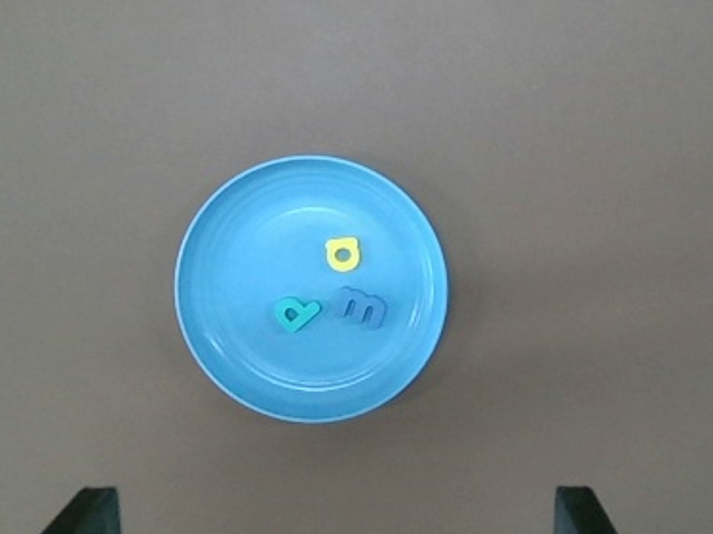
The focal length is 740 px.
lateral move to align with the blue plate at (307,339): Left: 50mm
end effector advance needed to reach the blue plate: 388mm
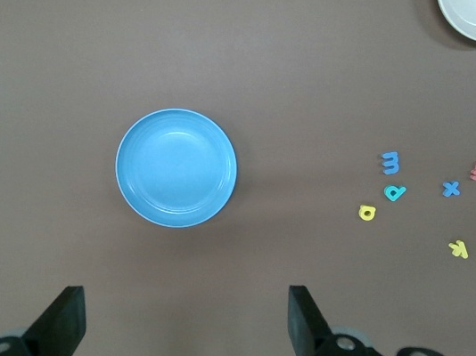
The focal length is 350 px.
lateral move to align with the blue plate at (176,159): Left: 46mm
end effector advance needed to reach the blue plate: 420mm
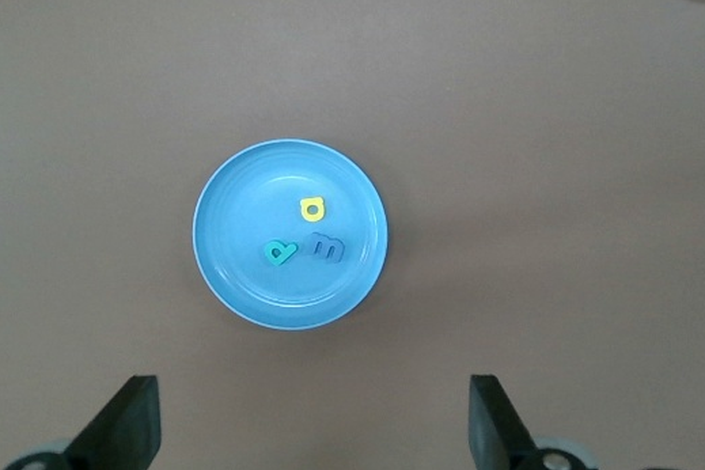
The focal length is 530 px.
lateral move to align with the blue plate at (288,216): Left: 54mm
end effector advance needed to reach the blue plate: 388mm
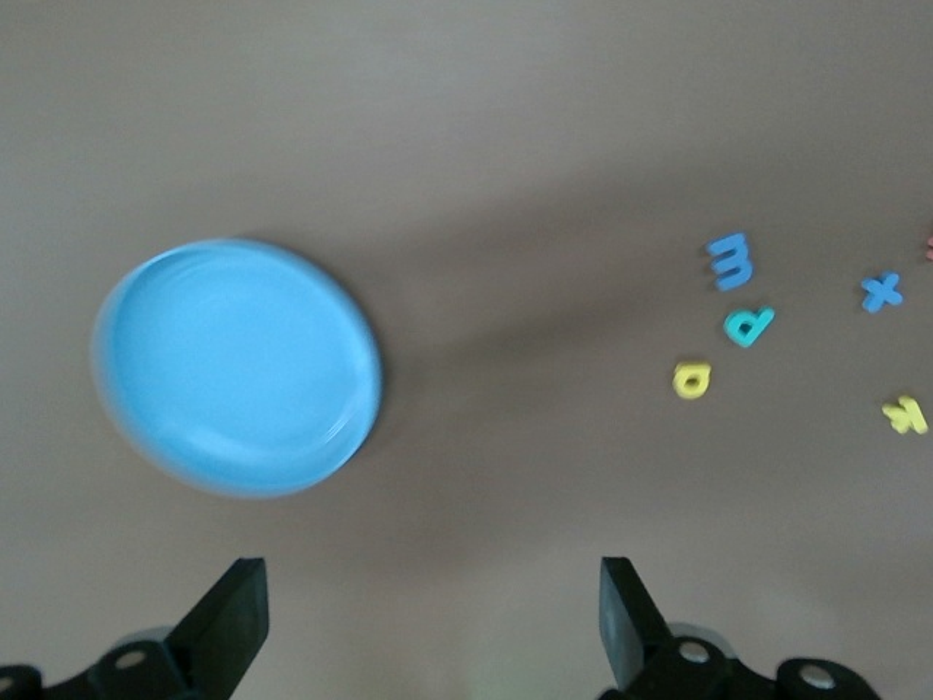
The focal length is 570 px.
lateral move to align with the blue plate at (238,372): Left: 165mm
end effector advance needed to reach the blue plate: 262mm
